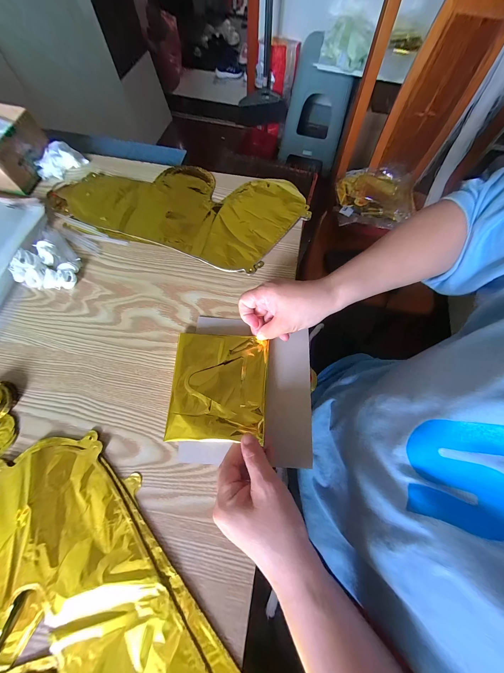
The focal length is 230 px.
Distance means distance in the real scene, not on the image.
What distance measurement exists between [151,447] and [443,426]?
0.30 metres

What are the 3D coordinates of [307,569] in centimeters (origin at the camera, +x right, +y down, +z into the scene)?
(4.3, 18.2, 17.6)

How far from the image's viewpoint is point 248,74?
1.44 m

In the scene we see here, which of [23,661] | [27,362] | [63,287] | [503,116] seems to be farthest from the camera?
[503,116]

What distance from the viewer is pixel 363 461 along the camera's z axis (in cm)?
25.6

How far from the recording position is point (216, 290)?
359 mm

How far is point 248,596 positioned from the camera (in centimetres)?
23.4

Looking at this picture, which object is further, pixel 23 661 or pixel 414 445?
pixel 23 661

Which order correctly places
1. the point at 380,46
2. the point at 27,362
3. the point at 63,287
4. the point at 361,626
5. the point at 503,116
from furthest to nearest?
the point at 503,116, the point at 380,46, the point at 63,287, the point at 27,362, the point at 361,626

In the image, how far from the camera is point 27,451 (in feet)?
0.90

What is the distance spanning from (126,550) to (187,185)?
1.819ft

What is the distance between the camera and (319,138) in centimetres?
145.9

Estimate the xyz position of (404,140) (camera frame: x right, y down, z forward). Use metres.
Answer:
(0.497, -0.637, 0.735)

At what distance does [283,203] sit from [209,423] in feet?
1.29

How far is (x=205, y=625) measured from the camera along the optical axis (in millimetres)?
224

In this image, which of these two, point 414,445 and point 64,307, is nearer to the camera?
point 414,445

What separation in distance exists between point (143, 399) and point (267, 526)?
0.21 m

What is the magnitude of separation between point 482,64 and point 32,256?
1161mm

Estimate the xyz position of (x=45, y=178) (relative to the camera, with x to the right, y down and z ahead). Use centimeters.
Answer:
(-39.9, -30.6, 43.6)

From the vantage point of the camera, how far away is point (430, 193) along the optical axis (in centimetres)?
81.7

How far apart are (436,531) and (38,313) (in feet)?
1.69

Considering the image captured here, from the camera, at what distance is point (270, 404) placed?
0.29 m

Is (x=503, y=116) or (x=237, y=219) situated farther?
(x=503, y=116)
